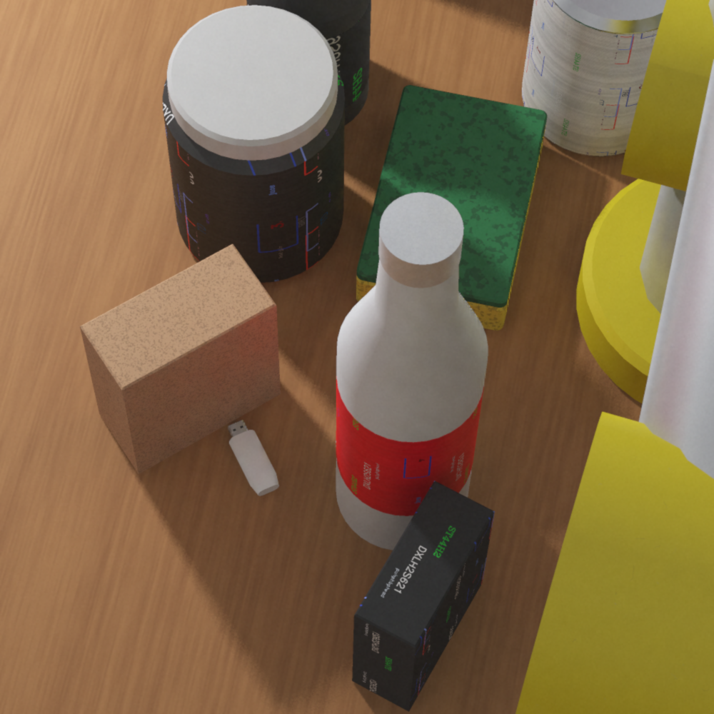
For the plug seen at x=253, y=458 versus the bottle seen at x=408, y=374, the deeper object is the plug.
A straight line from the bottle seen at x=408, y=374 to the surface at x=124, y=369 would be 14.2 centimeters long.
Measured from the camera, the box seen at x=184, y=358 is 89.0 centimeters away.
